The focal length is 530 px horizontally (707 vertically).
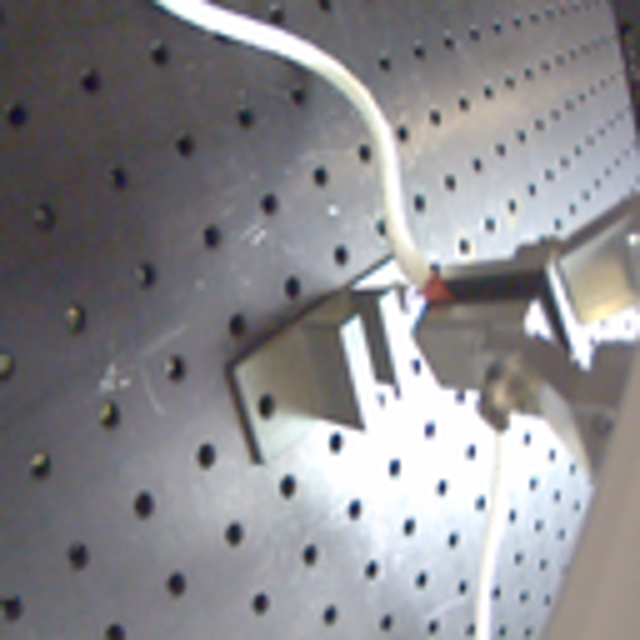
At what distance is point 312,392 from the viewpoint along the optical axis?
0.622 ft

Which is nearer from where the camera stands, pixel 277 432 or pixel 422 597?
pixel 277 432

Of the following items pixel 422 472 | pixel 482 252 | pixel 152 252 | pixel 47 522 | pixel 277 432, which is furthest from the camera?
pixel 482 252

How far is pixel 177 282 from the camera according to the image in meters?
0.162

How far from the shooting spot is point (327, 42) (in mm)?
197

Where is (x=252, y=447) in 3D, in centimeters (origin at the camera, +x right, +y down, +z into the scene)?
(-2.5, 3.2, 17.8)

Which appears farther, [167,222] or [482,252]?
[482,252]

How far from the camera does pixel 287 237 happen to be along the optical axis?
187 millimetres

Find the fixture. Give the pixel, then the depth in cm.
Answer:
(322, 367), 18.3 cm

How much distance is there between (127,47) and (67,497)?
10.6 cm

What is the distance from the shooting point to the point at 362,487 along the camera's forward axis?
210 millimetres

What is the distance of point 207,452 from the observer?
0.569 ft

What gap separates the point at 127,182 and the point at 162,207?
13 mm

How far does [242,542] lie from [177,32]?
5.22 inches

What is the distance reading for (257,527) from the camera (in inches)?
7.10

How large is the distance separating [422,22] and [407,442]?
14.6 centimetres

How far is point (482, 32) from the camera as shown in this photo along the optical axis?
260mm

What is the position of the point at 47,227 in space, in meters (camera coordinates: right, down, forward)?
(-0.081, -0.021, 0.138)

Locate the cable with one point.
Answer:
(387, 152)
